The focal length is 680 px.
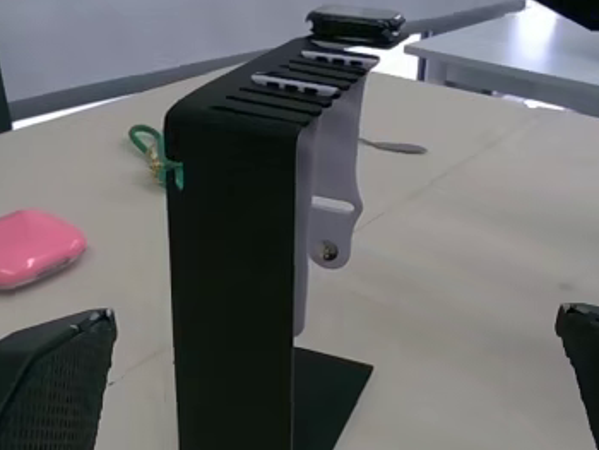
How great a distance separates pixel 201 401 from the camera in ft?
0.818

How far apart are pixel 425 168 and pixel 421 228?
0.386 feet

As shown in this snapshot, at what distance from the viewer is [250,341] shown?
0.752ft

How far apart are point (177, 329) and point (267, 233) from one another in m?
0.057

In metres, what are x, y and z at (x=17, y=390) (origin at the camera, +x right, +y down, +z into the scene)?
(-0.029, 0.017, 0.068)

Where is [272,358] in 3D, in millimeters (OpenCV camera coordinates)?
(-9, 46, 229)

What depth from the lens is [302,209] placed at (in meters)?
0.215

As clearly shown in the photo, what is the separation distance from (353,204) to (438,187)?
31.1 cm

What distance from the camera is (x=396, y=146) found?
25.74 inches

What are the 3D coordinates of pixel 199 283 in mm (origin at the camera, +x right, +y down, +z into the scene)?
(-34, 20, 227)

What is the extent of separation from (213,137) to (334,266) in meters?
0.110

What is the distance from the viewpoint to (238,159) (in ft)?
0.669

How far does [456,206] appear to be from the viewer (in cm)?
54.1

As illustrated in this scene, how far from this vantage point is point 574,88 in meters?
1.039

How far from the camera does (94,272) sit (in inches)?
17.50

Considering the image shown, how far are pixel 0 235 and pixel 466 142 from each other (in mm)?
435

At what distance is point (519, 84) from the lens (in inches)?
43.30
